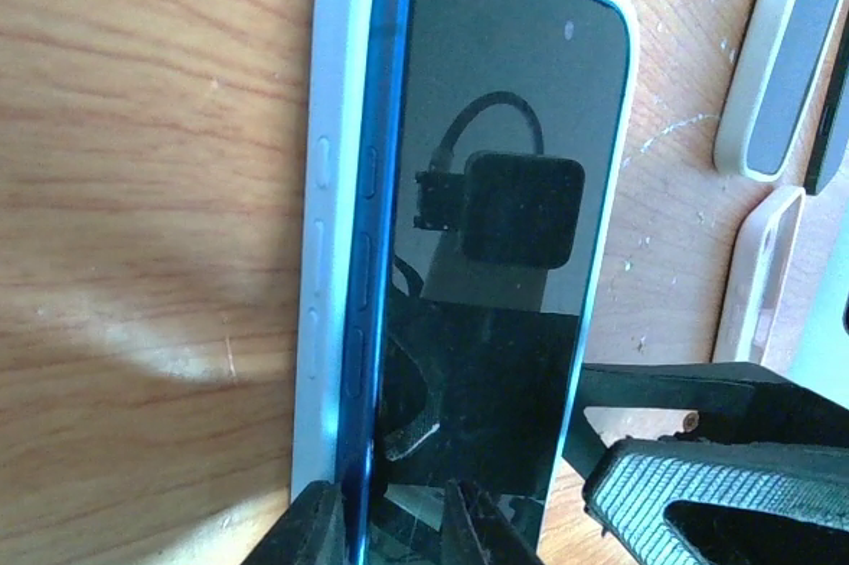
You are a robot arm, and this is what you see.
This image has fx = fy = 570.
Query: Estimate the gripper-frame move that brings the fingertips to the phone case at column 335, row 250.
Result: 0.9 centimetres left; 4.4 centimetres up; 0.9 centimetres forward
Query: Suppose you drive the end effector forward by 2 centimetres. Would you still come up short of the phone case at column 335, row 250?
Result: no
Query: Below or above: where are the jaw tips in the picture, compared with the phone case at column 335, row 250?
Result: below
